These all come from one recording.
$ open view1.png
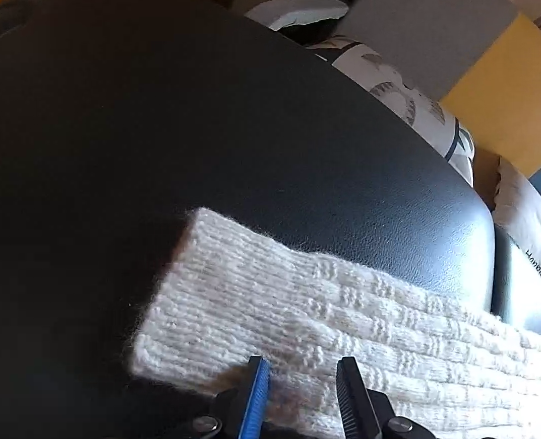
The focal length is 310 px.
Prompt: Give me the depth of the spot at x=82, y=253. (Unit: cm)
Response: ~13.9 centimetres

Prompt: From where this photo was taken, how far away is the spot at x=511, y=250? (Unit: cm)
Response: ~29.3 centimetres

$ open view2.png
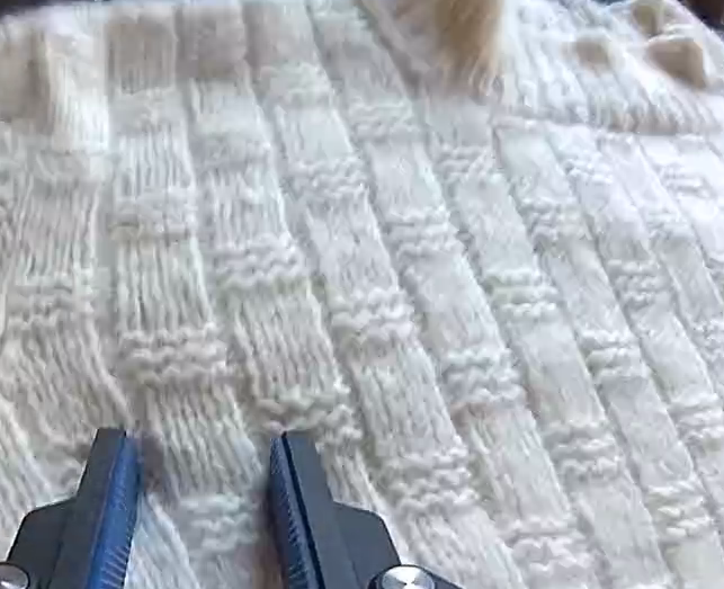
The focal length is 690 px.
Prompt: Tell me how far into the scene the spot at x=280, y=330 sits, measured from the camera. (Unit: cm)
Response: ~13.1 centimetres

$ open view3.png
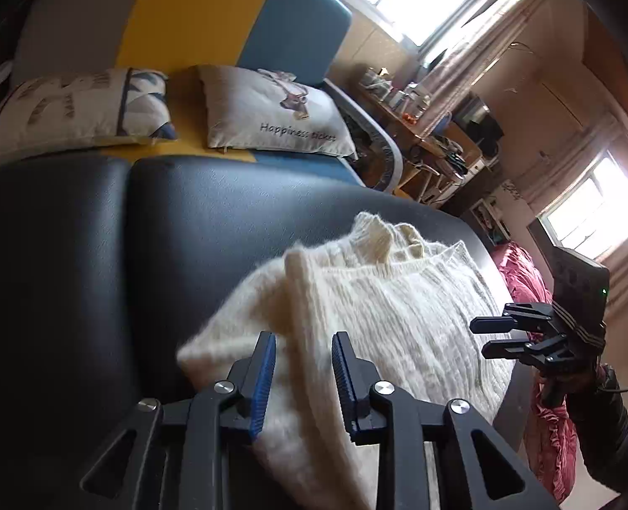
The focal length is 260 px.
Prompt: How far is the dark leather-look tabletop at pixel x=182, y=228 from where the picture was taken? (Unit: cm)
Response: ~17.1 centimetres

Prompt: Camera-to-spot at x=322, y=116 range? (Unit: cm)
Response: ~72.6 centimetres

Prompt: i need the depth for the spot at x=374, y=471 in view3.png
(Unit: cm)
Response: ~9.0 centimetres

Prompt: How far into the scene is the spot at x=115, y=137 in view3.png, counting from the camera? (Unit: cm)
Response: ~34.5 centimetres

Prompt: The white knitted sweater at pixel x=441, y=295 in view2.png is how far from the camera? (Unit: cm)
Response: ~14.7 centimetres

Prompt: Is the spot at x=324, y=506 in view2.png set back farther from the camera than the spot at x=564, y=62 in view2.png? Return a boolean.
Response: false

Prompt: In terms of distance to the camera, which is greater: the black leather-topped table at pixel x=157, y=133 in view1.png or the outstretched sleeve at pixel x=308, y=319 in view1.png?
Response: the black leather-topped table

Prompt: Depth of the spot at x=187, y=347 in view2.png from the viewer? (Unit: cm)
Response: ~12.4 centimetres

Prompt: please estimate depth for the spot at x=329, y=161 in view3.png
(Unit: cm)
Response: ~81.8 centimetres

